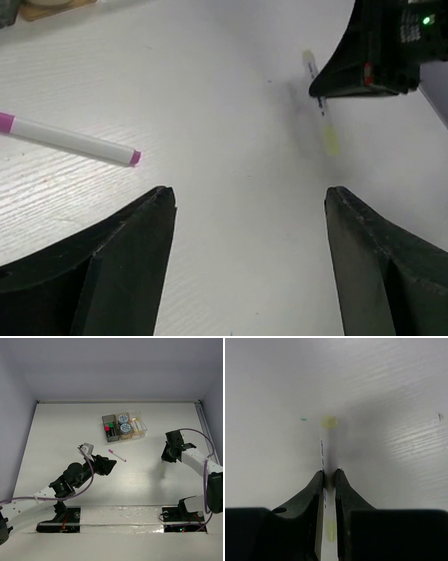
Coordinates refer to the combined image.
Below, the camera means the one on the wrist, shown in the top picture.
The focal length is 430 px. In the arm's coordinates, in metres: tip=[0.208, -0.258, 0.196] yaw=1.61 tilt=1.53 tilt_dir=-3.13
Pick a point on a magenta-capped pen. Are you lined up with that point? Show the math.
Magenta-capped pen: pixel (47, 133)
Where the gripper would land if it went straight down: (99, 319)
Gap right in the image ≈ -0.065 m
Gap up in the image ≈ 0.117 m
Image right, in the arm's axes = (cos(yaw), sin(yaw)) = (cos(1.61), sin(1.61)) = (-0.039, 0.999)
Image up, in the arm's axes = (-sin(yaw), cos(yaw)) = (-0.999, -0.039)
Move = gap right * image right + gap up * image up = -0.065 * (-0.039, 0.999) + 0.117 * (-0.999, -0.039) = (-0.114, -0.069) m
Target = tip + move = (0.208, -0.258) + (-0.114, -0.069) = (0.094, -0.327) m
Length of the move = sqrt((-0.114)^2 + (-0.069)^2) = 0.133 m
Lined up (within 0.02 m)? 0.133 >= 0.02, so no
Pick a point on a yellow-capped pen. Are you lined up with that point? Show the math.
Yellow-capped pen: pixel (327, 124)
Where the gripper would land if it went straight down: (99, 319)
Gap right in the image ≈ 0.211 m
Gap up in the image ≈ 0.248 m
Image right, in the arm's axes = (cos(yaw), sin(yaw)) = (cos(1.61), sin(1.61)) = (-0.039, 0.999)
Image up, in the arm's axes = (-sin(yaw), cos(yaw)) = (-0.999, -0.039)
Move = gap right * image right + gap up * image up = 0.211 * (-0.039, 0.999) + 0.248 * (-0.999, -0.039) = (-0.256, 0.201) m
Target = tip + move = (0.208, -0.258) + (-0.256, 0.201) = (-0.048, -0.057) m
Length of the move = sqrt((-0.256)^2 + 0.201^2) = 0.325 m
Lined up (within 0.02 m)? 0.325 >= 0.02, so no
